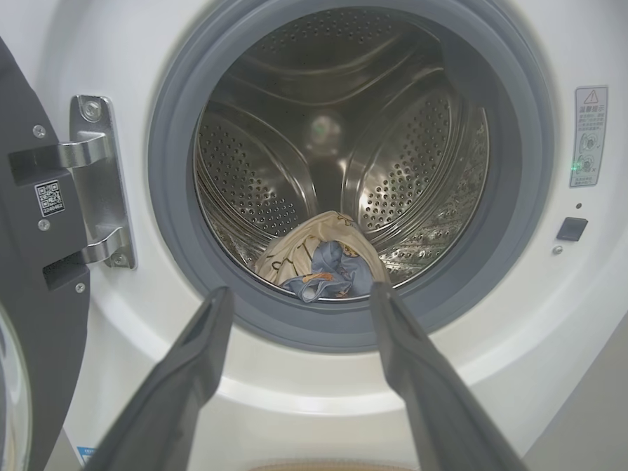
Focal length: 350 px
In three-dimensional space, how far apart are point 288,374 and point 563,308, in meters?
0.279 meters.
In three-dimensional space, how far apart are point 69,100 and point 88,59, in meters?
0.030 meters.
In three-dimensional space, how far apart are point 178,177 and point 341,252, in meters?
0.271 meters.
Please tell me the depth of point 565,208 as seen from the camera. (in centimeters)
28.7 centimeters.
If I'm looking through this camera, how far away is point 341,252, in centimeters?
47.7 centimeters.
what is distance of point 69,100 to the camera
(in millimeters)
219 millimeters.
